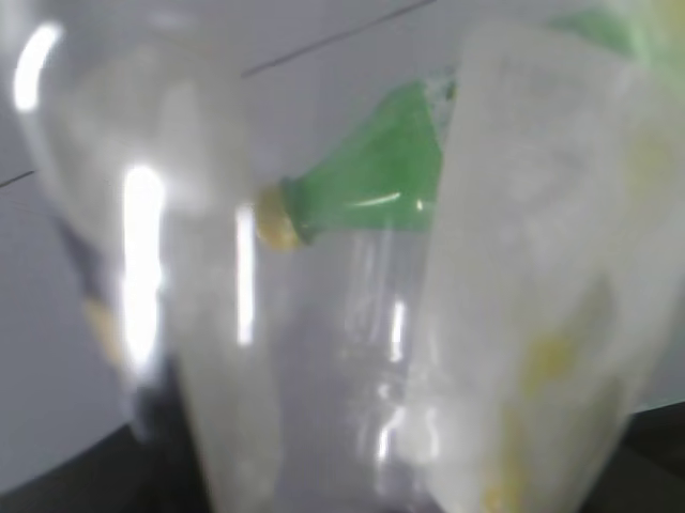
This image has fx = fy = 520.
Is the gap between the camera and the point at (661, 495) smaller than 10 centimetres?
yep

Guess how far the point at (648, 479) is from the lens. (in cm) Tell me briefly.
The point at (648, 479) sits about 6.9 centimetres away.

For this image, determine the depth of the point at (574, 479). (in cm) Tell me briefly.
7.0 centimetres from the camera.

